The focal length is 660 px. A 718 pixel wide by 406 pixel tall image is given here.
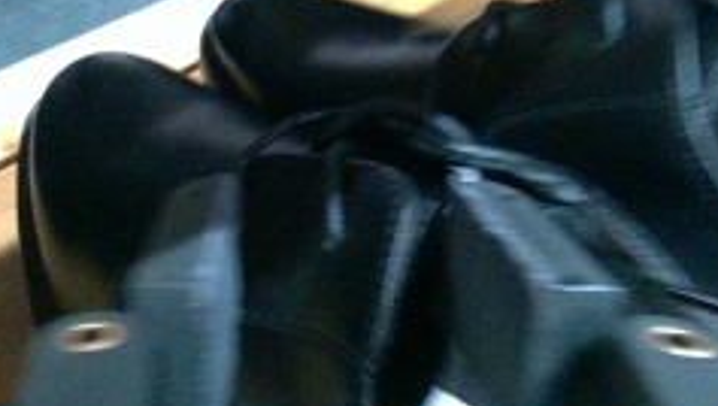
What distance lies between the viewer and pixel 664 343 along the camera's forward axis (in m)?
0.067

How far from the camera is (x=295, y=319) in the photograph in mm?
98

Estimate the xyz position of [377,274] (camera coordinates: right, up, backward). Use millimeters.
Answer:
(2, -11, -99)

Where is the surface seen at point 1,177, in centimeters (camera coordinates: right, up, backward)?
(-15.6, 1.1, -27.0)

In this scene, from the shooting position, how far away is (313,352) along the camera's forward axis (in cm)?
9.7

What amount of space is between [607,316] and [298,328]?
0.142ft

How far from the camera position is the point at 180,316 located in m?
0.074

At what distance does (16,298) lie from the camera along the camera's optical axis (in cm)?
23.0

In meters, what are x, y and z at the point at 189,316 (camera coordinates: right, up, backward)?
(-0.019, -0.013, -0.074)

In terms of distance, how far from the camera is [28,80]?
1.031ft

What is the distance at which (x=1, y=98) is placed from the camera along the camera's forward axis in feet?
0.997

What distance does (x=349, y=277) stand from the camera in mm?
100

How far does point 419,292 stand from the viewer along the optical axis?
0.340ft
